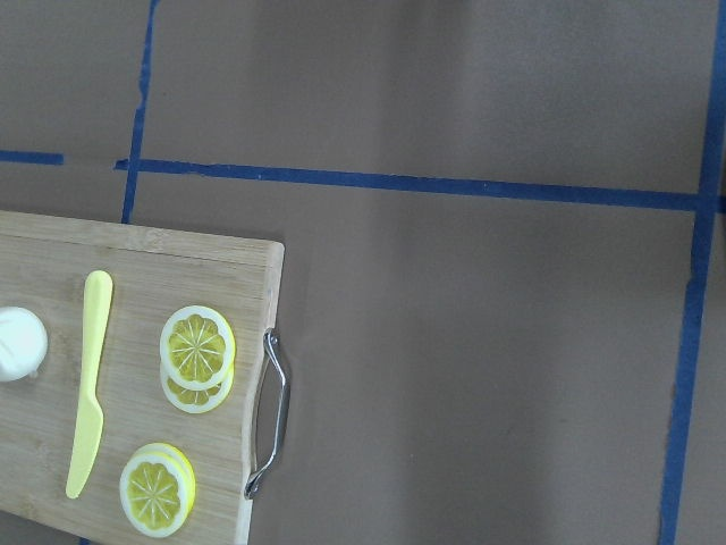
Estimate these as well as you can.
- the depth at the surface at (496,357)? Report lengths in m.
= 0.332
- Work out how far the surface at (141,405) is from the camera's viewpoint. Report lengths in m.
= 0.386
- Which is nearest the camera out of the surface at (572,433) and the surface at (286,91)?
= surface at (572,433)
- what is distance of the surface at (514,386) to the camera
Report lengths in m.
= 0.328
